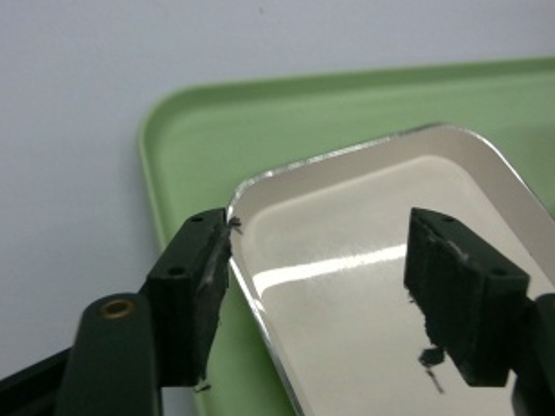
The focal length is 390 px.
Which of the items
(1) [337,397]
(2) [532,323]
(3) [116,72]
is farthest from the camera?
(3) [116,72]

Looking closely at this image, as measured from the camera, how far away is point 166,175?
0.174m

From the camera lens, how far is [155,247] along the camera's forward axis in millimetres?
162

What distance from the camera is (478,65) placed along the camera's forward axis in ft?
0.801

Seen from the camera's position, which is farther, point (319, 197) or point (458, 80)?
point (458, 80)

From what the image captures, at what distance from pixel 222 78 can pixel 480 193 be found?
14.8 cm

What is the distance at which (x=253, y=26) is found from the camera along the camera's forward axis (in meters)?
0.235

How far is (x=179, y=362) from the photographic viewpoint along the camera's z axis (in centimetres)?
7.0

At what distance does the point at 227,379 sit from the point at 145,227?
0.070 m

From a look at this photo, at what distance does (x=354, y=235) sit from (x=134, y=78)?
0.136 m

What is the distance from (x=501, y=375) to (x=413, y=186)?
13.2cm

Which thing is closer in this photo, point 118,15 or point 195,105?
point 195,105

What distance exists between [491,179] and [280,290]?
0.124m

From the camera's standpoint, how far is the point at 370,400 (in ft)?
0.480

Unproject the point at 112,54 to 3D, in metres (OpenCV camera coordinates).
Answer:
(-0.086, -0.080, 0.206)

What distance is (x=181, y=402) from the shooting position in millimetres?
136

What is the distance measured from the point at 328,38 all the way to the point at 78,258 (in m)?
0.187

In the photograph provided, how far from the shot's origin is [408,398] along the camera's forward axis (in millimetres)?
144

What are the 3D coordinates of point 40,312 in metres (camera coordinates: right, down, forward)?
(-0.087, 0.038, 0.144)

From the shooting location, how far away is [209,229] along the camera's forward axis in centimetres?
8.9

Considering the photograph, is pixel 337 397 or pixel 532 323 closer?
pixel 532 323

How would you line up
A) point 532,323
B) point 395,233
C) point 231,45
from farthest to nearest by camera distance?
point 231,45, point 395,233, point 532,323

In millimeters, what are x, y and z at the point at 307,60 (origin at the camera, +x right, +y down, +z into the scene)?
(18, -87, 229)
